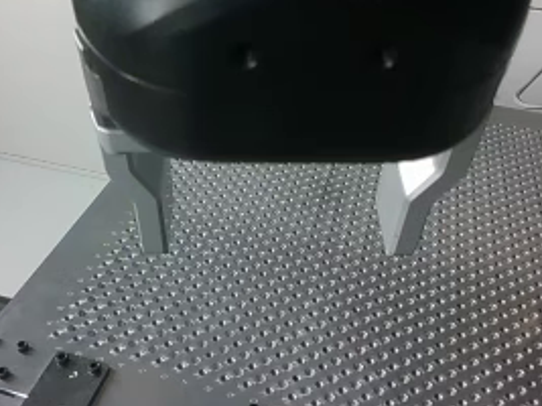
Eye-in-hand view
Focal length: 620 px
[INFO] distance from camera to the surface at <220, 342>: 56.5 centimetres
[INFO] lens-to-surface at <453, 266> distance: 68.2 centimetres
[INFO] the surface at <88, 218>–the surface at <220, 342> distance: 23.3 centimetres
[INFO] camera proximity the surface at <488, 309> vs the surface at <242, 386>: The surface at <242, 386>
